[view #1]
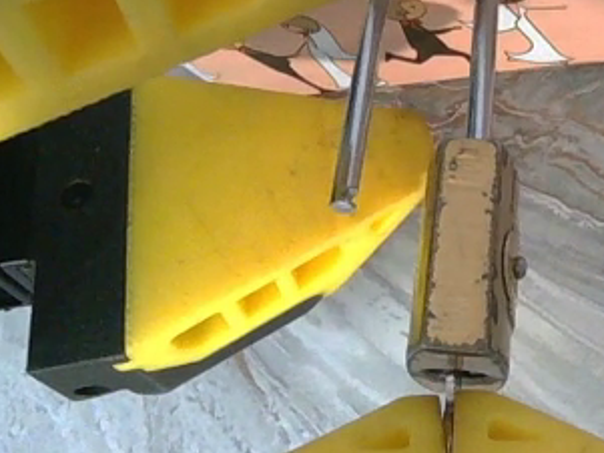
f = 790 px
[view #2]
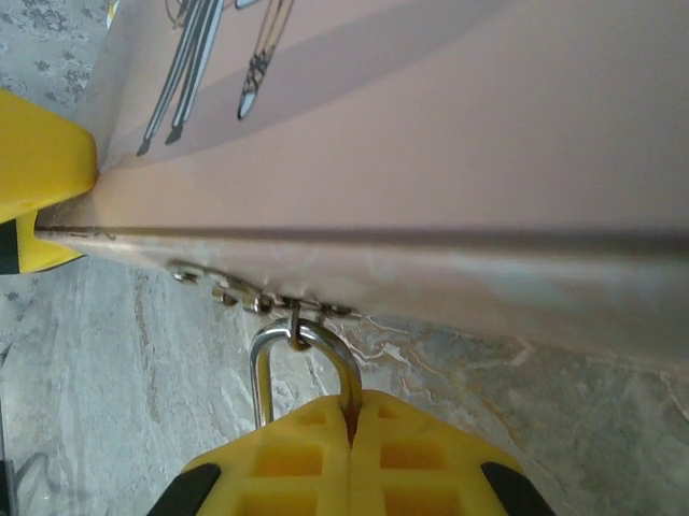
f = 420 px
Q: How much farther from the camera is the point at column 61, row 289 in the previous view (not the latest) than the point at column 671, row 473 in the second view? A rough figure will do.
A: 6 cm
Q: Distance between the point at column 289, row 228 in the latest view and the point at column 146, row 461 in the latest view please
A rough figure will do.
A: 23 cm
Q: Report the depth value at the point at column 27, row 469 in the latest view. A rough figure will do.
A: 34 cm
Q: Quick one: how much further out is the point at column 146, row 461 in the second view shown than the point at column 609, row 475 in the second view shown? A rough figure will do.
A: 13 cm
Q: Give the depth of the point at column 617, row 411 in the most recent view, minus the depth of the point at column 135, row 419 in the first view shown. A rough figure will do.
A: -14 cm
